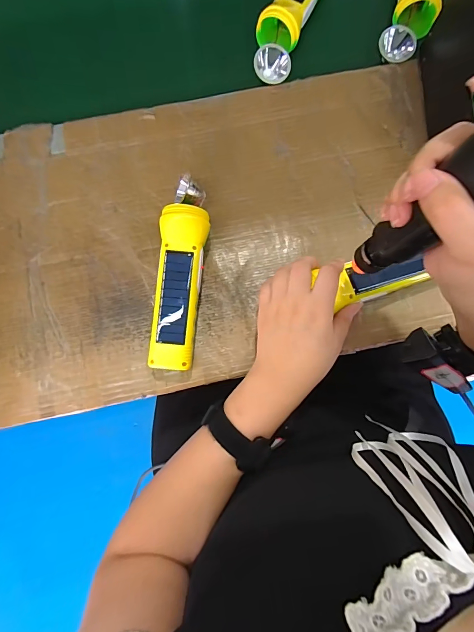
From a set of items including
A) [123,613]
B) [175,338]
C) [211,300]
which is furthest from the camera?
[211,300]

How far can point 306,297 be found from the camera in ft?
1.025

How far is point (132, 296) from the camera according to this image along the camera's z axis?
377mm

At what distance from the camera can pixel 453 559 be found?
169mm

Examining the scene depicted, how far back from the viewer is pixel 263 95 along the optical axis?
412mm

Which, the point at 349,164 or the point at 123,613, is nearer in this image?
the point at 123,613

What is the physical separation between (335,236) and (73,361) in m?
0.320

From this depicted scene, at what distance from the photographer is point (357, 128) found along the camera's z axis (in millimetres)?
415

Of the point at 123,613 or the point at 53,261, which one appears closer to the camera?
the point at 123,613

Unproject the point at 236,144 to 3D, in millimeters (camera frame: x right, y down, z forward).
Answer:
(0, -206, 402)

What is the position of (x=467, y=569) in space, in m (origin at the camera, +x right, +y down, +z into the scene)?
(0.108, 0.118, 0.166)

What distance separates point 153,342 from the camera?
33.9cm

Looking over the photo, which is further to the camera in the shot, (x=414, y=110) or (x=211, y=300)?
(x=414, y=110)

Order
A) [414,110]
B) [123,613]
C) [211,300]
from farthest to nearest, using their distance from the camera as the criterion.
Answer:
[414,110], [211,300], [123,613]

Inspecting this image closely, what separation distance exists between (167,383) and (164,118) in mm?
312

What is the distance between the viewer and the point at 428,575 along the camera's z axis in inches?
6.95

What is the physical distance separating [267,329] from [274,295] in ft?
0.110

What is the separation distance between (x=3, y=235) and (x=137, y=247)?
15.1 cm

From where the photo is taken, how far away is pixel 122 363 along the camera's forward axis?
1.197ft

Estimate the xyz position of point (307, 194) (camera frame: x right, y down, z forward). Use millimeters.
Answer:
(84, -144, 395)

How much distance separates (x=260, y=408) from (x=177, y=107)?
0.360 metres

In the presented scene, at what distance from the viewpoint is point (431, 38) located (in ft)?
1.277

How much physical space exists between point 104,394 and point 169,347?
9.2 cm
